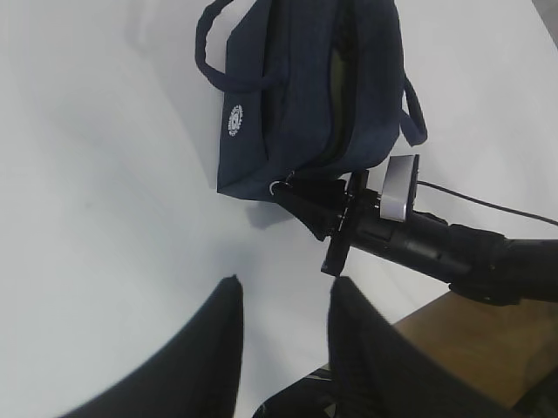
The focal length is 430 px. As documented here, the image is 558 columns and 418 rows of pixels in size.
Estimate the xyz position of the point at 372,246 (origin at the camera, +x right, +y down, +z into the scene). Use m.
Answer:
(0.078, 0.042, 0.356)

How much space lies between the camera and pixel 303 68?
305mm

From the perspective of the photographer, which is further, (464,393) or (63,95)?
(63,95)

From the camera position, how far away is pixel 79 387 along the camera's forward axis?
0.418 meters

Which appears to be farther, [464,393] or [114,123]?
[114,123]

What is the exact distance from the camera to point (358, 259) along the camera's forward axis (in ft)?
1.922

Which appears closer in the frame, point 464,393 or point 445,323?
point 464,393

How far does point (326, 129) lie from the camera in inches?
11.95

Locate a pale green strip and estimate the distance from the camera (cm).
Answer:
(336,97), 30.5 cm

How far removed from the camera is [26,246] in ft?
1.400

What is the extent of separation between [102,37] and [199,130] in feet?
0.463

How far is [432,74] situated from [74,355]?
560 millimetres

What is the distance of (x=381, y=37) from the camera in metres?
0.298

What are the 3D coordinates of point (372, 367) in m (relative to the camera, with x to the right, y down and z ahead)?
(0.016, 0.030, 0.075)

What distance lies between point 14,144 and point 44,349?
0.202 m

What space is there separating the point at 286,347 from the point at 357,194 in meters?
0.232

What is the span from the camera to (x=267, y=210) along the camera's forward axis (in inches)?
20.60

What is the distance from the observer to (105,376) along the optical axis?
16.86 inches
